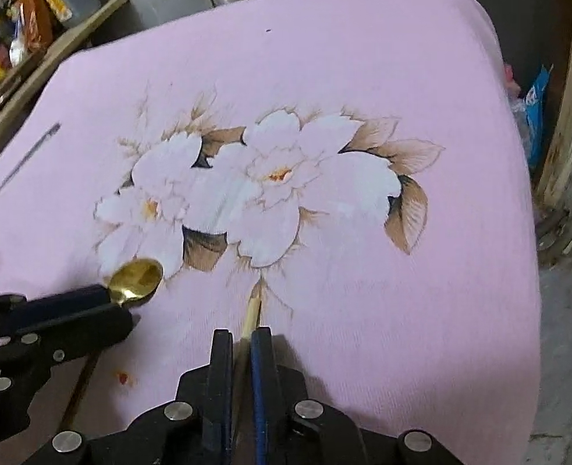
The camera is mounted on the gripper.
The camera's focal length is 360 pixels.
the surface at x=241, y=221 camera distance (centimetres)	16
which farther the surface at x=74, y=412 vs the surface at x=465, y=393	surface at x=74, y=412
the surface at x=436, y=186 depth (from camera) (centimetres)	14
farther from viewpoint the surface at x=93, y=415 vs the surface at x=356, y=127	surface at x=356, y=127
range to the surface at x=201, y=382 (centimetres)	9
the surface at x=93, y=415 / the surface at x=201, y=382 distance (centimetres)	8
